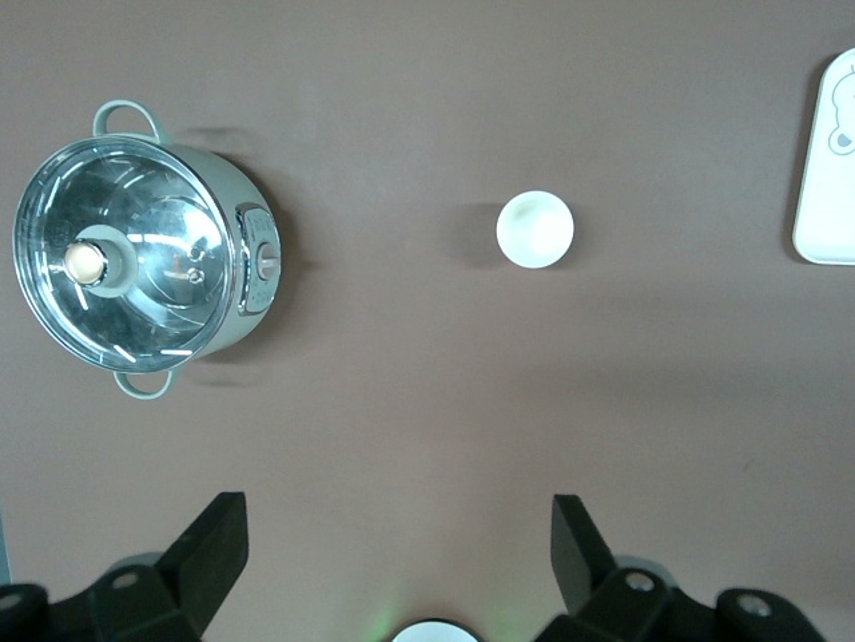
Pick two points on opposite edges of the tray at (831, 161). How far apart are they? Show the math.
True size ≈ 20.0 cm
Edge pixels: (822, 72), (822, 264)
Size in the image = 264 − 72 = 192 px
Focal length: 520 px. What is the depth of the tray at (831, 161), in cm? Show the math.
Distance = focal length × true size / size in the image = 520 × 20.0 / 192 = 54.2 cm
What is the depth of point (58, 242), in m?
0.543
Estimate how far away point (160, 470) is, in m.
0.723
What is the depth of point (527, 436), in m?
0.656
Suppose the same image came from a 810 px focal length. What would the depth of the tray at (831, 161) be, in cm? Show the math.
Distance = focal length × true size / size in the image = 810 × 20.0 / 192 = 84.4 cm
